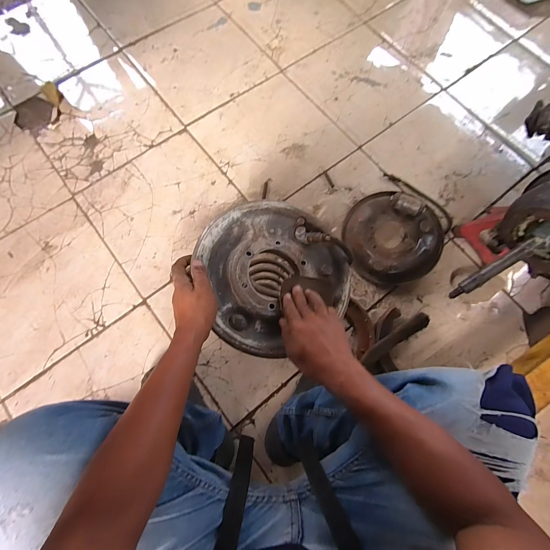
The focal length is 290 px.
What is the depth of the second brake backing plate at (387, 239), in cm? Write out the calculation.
Opposite edges: (341, 237), (444, 237)
Real size ~ 29.7 cm
Size in the image = 444 - 341 = 103 px
Depth = focal length * real size / size in the image = 290 * 29.7 / 103 = 83.6 cm
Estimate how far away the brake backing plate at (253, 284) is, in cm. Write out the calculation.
Opposite edges: (192, 257), (351, 257)
Real size ~ 27.5 cm
Size in the image = 351 - 192 = 159 px
Depth = focal length * real size / size in the image = 290 * 27.5 / 159 = 50.2 cm
